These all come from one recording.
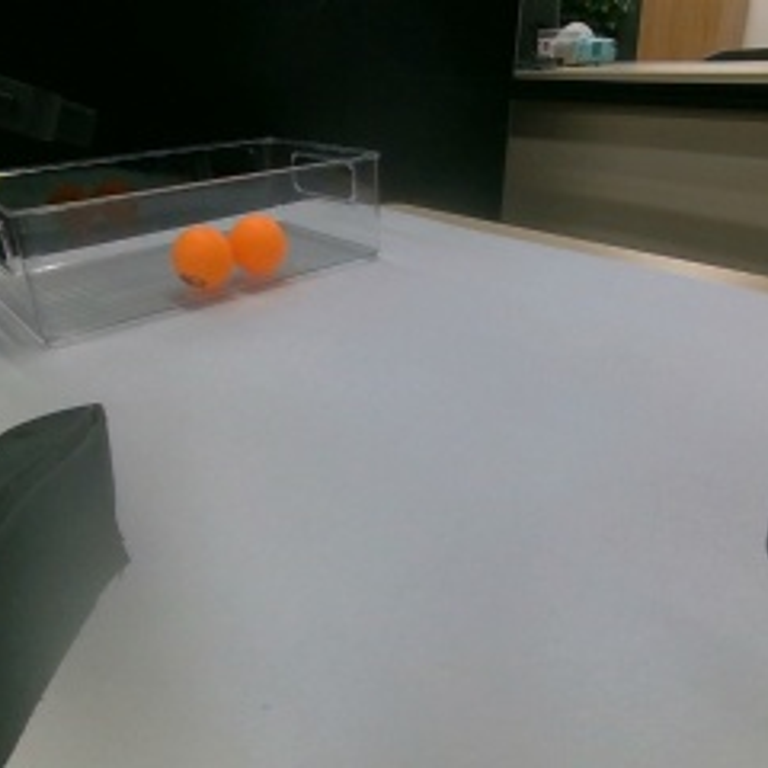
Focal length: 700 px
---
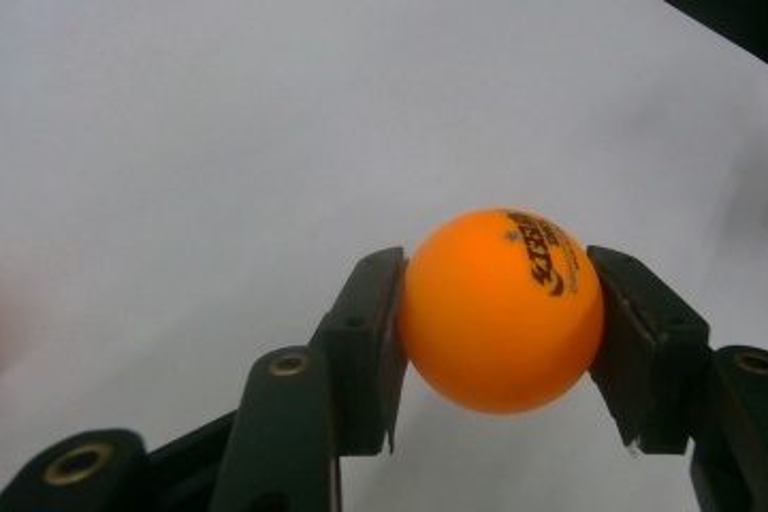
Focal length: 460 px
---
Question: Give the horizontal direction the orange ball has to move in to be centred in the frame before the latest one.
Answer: Right

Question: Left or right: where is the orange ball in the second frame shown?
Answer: Right

